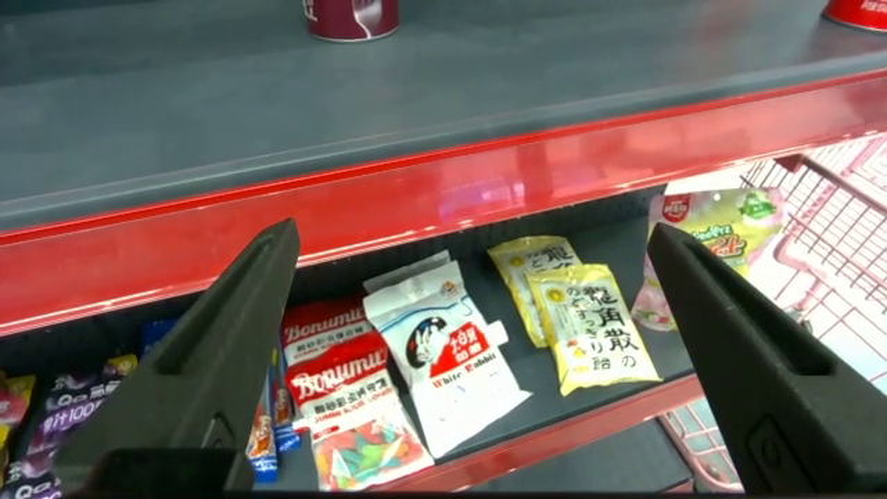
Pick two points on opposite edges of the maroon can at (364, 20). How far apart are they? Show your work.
Physical size ≈ 6.2 cm
Edge pixels: (308, 20), (398, 20)
Size in the image = 398 - 308 = 90 px
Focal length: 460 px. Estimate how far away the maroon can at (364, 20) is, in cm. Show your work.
Distance = focal length × physical size / size in the image = 460 × 6.2 / 90 = 31.7 cm
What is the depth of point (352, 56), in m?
0.297
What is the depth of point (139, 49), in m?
0.312
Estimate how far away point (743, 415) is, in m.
0.089
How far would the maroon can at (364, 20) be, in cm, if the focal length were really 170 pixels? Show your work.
Distance = focal length × physical size / size in the image = 170 × 6.2 / 90 = 11.7 cm
